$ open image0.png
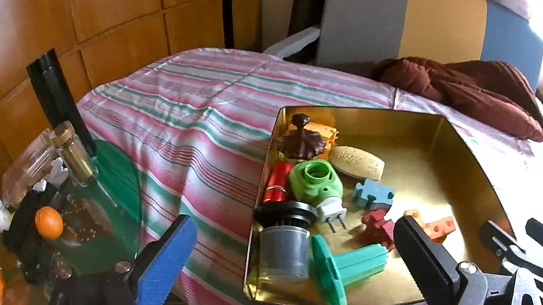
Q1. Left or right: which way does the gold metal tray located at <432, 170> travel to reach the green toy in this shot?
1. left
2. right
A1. 1.

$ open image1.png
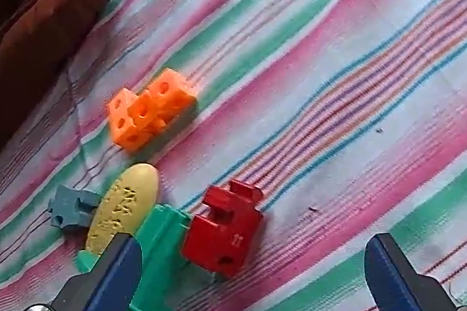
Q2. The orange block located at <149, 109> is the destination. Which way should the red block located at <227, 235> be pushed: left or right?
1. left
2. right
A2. 1.

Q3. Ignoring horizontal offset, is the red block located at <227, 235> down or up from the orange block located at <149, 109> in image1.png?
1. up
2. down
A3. 2.

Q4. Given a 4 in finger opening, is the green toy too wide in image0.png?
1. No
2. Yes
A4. 1.

